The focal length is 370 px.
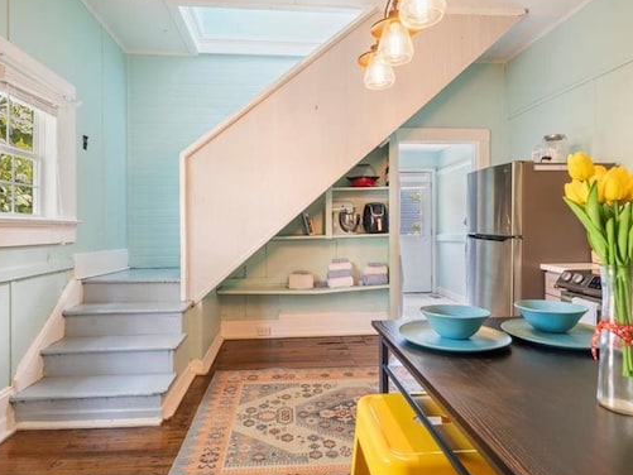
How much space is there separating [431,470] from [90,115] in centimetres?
354

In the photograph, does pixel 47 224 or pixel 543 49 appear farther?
pixel 543 49

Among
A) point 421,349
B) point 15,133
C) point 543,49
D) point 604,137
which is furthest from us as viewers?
point 543,49

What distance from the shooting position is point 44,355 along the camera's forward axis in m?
2.44

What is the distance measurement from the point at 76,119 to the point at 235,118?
1.29 meters

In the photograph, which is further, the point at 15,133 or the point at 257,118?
the point at 257,118

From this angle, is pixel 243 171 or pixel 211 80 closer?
pixel 243 171

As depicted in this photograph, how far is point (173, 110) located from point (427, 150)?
4.54 m

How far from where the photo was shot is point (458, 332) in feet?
3.73

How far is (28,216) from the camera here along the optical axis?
2.39m

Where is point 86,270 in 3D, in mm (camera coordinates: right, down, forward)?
(-1882, 272, 3020)

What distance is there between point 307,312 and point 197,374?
141 centimetres

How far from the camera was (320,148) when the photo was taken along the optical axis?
300 centimetres

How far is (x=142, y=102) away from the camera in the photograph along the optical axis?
387 cm

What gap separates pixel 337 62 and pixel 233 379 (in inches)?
104

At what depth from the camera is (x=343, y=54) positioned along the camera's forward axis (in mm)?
3026

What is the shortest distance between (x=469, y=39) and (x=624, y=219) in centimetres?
304

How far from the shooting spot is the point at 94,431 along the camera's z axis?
2.18 metres

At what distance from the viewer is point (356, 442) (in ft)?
4.28

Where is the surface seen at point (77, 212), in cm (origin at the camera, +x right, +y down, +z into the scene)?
(-193, -20, 297)

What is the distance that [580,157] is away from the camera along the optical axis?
797mm

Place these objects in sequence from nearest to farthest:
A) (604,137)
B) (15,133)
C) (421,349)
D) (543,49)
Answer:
(421,349)
(15,133)
(604,137)
(543,49)

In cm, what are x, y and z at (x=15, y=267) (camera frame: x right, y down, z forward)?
(-181, 18, 221)
